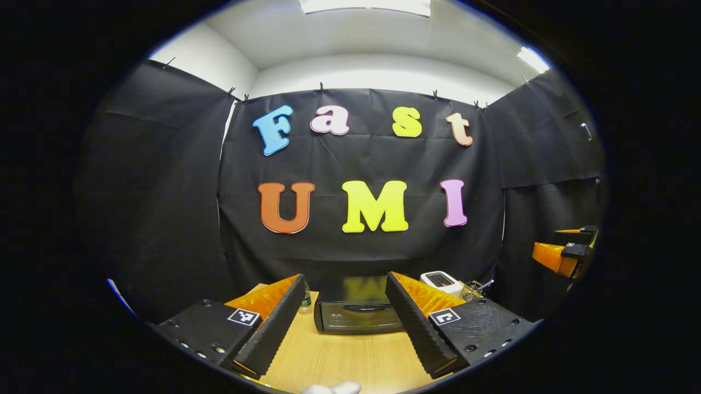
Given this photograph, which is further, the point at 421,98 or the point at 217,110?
the point at 421,98

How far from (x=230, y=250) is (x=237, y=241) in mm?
80

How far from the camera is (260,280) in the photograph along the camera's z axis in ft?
2.545

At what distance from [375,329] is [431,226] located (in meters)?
0.607

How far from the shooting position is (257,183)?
826mm

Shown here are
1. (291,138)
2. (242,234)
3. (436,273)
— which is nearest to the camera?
(436,273)

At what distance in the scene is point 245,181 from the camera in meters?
0.803

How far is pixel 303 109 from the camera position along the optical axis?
2.914 feet

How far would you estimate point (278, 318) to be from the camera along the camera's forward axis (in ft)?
0.240

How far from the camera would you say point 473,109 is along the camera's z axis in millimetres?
838

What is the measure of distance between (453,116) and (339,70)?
883mm

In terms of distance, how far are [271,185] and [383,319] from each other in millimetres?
822

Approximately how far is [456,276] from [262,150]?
1369 mm

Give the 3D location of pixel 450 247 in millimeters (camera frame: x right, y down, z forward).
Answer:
(542, 280, 788)

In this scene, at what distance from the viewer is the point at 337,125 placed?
888mm

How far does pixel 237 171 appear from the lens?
793mm

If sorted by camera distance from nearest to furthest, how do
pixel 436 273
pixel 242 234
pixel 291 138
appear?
pixel 436 273 < pixel 242 234 < pixel 291 138

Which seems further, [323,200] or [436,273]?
[323,200]

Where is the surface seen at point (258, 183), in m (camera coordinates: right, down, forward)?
(-0.471, -0.105, 0.827)

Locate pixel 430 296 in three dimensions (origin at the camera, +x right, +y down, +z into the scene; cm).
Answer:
(5.5, 7.3, 9.1)

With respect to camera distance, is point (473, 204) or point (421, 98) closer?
point (473, 204)

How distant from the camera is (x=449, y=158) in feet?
2.775

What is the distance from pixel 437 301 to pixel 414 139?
0.989m
